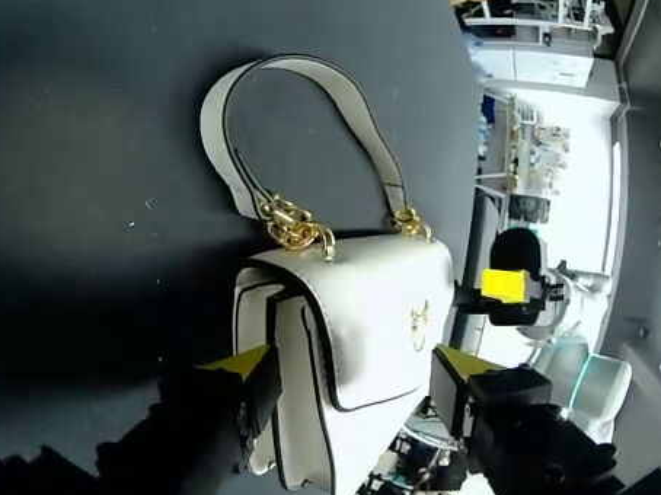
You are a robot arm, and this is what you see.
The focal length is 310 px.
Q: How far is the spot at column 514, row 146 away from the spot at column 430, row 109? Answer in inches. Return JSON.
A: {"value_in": 193.3}
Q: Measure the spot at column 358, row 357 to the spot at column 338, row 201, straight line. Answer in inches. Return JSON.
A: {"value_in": 4.0}
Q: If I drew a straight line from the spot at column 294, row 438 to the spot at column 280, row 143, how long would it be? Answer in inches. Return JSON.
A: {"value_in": 5.2}
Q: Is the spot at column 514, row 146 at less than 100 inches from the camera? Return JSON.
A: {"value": false}
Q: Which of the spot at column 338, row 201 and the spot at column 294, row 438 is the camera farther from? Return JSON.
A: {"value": "spot at column 338, row 201"}
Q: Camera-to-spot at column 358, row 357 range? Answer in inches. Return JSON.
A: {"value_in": 4.6}
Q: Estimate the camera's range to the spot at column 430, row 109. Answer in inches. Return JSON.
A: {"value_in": 12.4}
